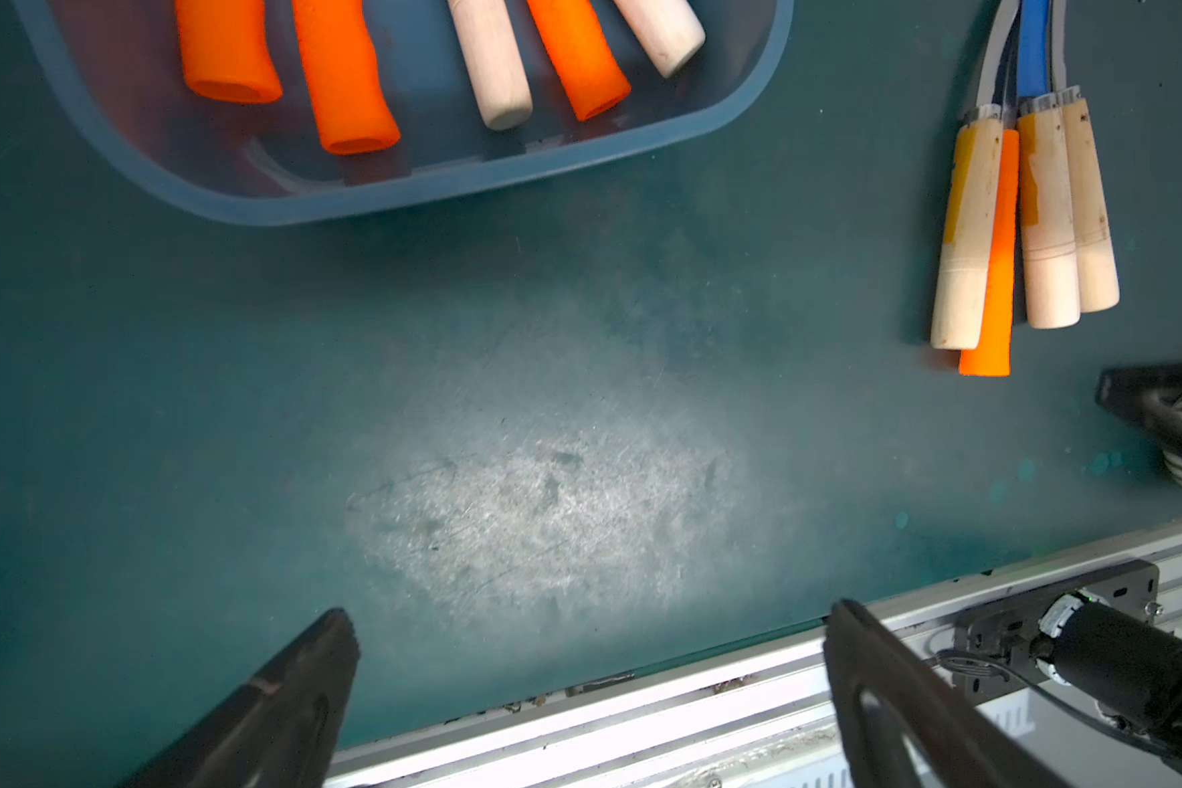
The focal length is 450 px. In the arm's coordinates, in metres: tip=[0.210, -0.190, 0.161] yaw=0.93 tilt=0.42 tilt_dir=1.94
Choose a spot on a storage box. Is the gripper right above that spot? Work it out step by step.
Storage box: at (422, 188)
Going straight down, the gripper lands at: (508, 456)
Gap right in the image ≈ -0.034 m
Gap up in the image ≈ 0.109 m
Image right, in the arm's axes = (cos(yaw), sin(yaw)) = (cos(0.93), sin(0.93)) = (0.598, 0.802)
Image up, in the arm's axes = (-sin(yaw), cos(yaw)) = (-0.802, 0.598)
Move = gap right × image right + gap up × image up = -0.034 × (0.598, 0.802) + 0.109 × (-0.802, 0.598) = (-0.108, 0.038) m
Target = tip + move = (0.210, -0.190) + (-0.108, 0.038) = (0.102, -0.152) m
Distance to move = √((-0.108)² + 0.038²) = 0.114 m
Lined up (within 0.02 m)? 0.114 ≥ 0.02, so no
